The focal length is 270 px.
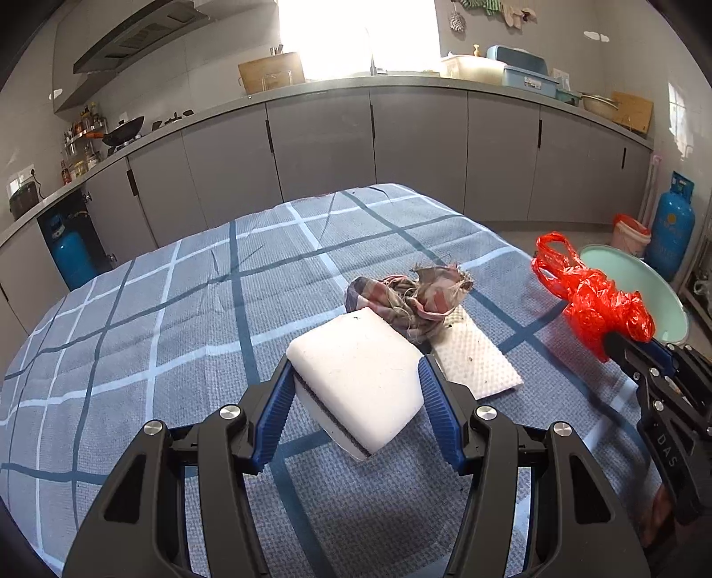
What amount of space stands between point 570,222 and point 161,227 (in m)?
2.340

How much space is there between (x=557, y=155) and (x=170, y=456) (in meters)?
1.627

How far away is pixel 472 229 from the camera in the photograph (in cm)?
33.4

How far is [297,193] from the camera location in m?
1.147

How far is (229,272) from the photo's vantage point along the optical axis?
299 millimetres

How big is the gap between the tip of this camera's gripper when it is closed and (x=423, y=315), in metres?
0.062

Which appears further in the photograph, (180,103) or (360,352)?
(180,103)

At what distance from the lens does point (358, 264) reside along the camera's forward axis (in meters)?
0.295

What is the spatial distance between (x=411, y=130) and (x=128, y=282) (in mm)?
1103

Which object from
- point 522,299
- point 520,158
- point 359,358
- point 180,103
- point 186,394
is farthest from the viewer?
point 180,103

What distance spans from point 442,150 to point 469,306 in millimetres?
1060

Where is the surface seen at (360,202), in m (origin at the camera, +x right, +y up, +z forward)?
(0.006, 0.145, 0.433)

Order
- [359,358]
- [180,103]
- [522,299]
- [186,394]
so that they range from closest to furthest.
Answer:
[359,358]
[186,394]
[522,299]
[180,103]

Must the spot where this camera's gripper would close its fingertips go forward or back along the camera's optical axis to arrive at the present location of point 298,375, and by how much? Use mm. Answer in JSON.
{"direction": "back", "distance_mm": 20}

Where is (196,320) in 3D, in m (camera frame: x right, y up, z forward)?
(-0.159, -0.029, 0.239)

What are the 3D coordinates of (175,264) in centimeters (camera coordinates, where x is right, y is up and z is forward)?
(-26.3, 4.0, 33.7)

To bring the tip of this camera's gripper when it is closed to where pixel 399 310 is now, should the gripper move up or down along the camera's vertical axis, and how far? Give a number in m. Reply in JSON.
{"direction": "up", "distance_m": 0.023}

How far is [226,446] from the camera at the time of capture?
0.058 metres

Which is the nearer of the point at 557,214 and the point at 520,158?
the point at 520,158

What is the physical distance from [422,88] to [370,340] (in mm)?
1154

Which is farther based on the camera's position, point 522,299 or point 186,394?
point 522,299

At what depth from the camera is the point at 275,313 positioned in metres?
0.243

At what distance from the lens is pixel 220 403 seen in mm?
170

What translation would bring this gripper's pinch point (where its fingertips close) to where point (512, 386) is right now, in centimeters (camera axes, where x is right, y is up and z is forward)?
(10.2, -2.7, 2.0)

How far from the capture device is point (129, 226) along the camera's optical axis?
112.3cm

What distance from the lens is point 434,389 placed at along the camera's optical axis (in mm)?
92

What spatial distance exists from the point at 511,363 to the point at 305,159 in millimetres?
1117
